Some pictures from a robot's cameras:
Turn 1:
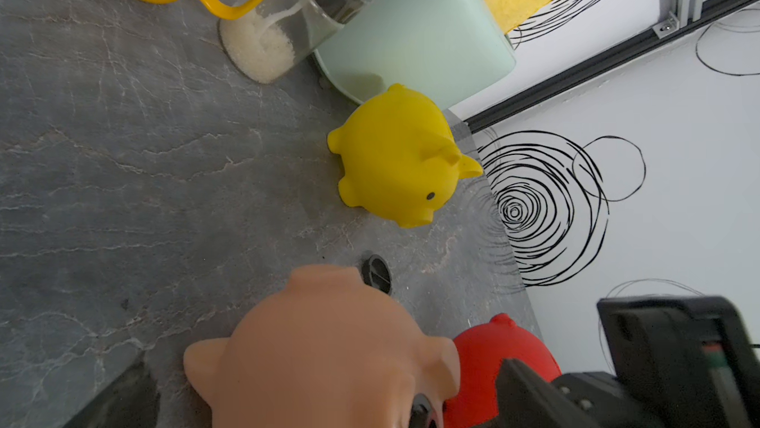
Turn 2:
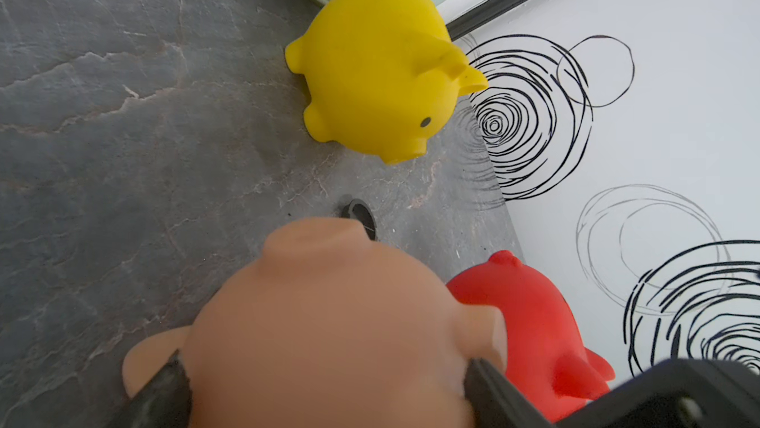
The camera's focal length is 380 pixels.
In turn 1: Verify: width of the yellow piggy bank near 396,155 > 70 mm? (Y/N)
Y
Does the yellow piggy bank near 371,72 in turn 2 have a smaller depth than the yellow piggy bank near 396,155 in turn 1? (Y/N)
Y
